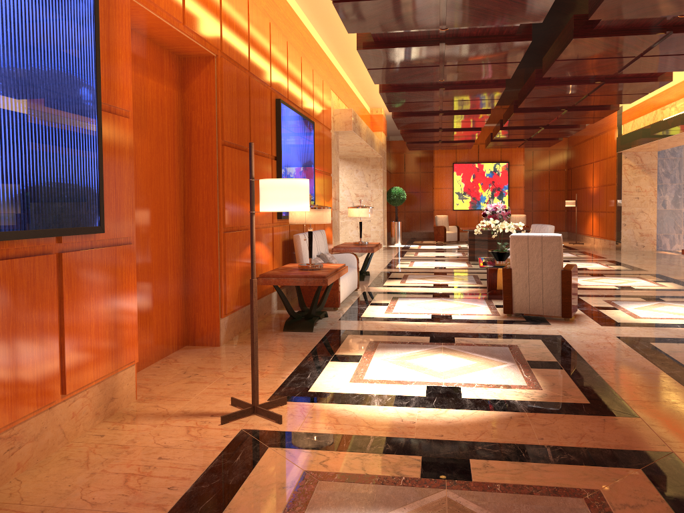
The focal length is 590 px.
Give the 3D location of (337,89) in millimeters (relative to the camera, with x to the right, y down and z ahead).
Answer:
(-86, -2823, 11687)

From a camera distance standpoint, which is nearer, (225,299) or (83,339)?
(83,339)

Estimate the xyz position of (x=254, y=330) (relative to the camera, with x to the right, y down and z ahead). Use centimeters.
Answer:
(-53, 60, 360)

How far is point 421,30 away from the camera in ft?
23.3

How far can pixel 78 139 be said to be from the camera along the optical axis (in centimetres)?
314

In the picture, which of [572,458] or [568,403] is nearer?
[572,458]

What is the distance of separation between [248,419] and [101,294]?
1.13m

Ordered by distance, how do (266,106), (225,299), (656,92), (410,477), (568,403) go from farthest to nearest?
(656,92) > (266,106) > (225,299) > (568,403) > (410,477)

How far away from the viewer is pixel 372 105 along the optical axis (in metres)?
17.0

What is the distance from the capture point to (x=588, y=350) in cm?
517

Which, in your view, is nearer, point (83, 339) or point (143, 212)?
point (83, 339)

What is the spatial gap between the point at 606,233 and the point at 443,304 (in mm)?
12109

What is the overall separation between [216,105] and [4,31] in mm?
2792

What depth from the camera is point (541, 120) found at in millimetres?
13976

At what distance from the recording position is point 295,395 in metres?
3.98

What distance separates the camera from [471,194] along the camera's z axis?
21582 millimetres

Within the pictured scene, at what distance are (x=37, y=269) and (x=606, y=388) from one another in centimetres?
363

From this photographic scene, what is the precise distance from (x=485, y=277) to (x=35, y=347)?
8.67 metres

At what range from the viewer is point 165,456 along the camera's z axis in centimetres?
302

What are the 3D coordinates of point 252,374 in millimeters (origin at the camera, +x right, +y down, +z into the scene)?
(-549, 866, 3620)

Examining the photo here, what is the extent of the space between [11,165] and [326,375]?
2662 mm

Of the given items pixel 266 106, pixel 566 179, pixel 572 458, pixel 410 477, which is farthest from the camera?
pixel 566 179

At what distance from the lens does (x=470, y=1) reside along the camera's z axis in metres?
5.83
